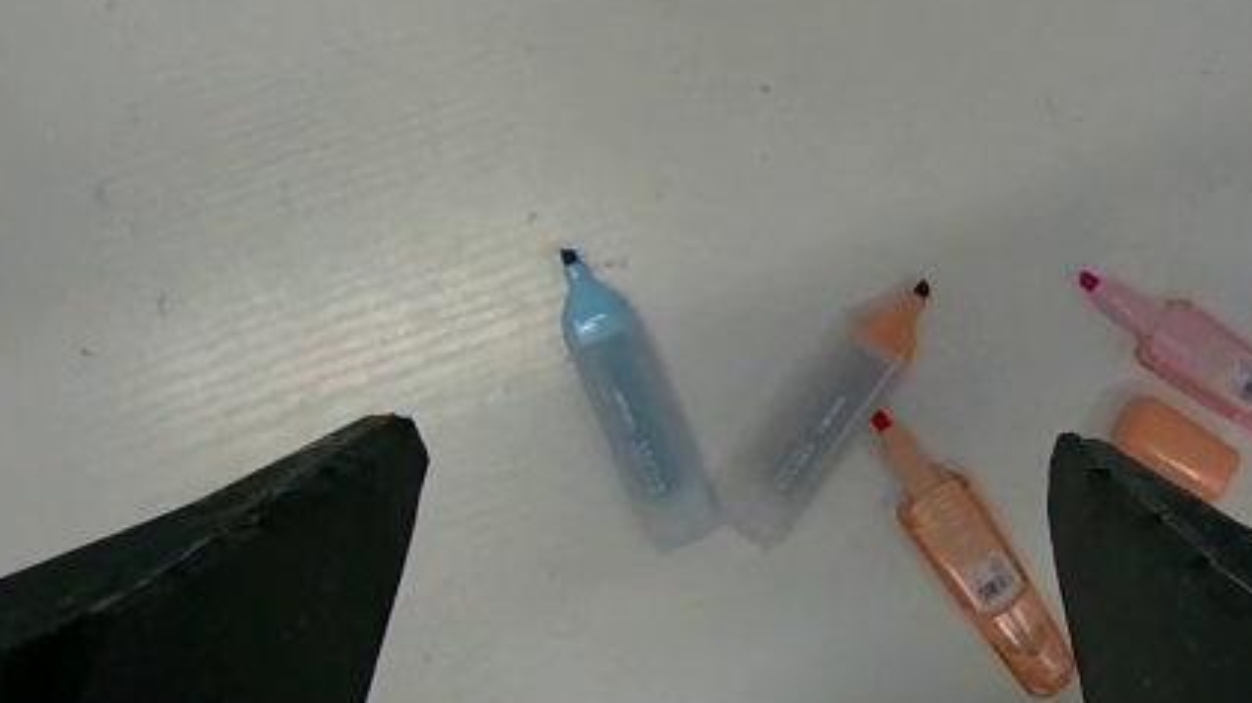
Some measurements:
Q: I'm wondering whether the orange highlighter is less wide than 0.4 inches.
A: No.
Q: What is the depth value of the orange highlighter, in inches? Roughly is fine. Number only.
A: 15
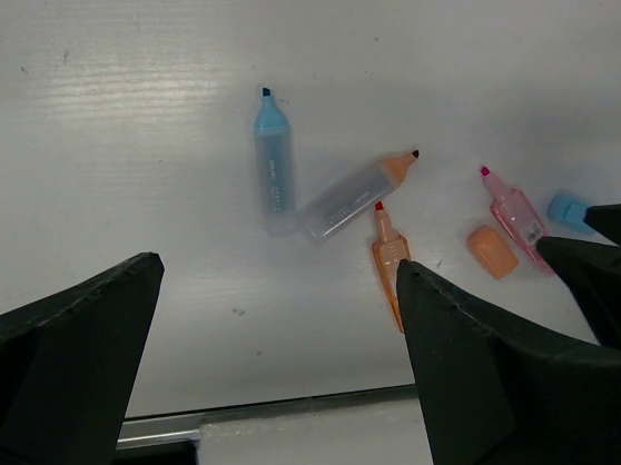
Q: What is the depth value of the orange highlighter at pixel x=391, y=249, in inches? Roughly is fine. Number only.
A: 13
